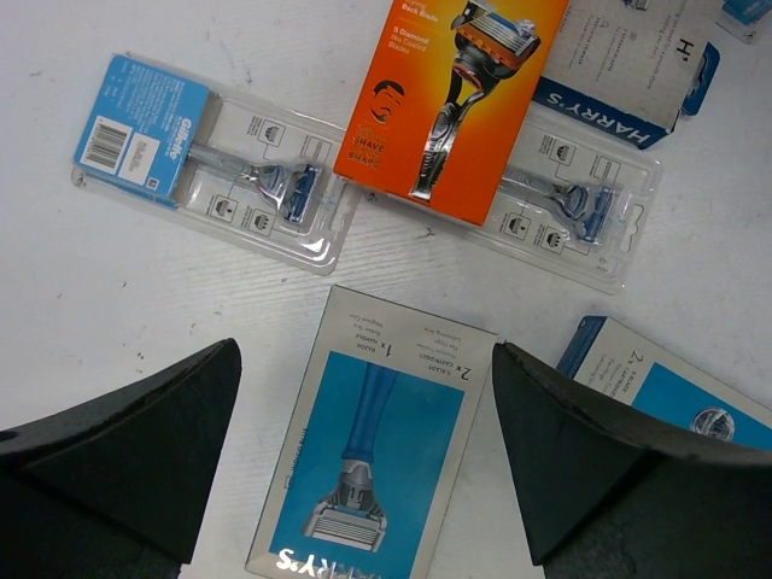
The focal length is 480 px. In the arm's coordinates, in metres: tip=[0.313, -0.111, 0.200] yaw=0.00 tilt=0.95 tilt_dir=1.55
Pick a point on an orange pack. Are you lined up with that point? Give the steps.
Orange pack: pixel (430, 144)
Spot straight below the gripper: (371, 336)
Gap right in the picture ≈ 0.034 m
Gap up in the picture ≈ 0.118 m
Picture right, in the arm's axes = (cos(yaw), sin(yaw)) = (cos(0.00), sin(0.00)) = (1.000, 0.000)
Picture up, in the arm's axes = (-sin(yaw), cos(yaw)) = (0.000, 1.000)
Move = gap right · picture right + gap up · picture up = 0.034 · (1.000, 0.000) + 0.118 · (0.000, 1.000) = (0.034, 0.118) m
Goal = tip + move = (0.313, -0.111) + (0.034, 0.118) = (0.347, 0.007) m
Length of the move = √(0.034² + 0.118²) = 0.123 m
Lined up (within 0.02 m)? 0.123 ≥ 0.02, so no
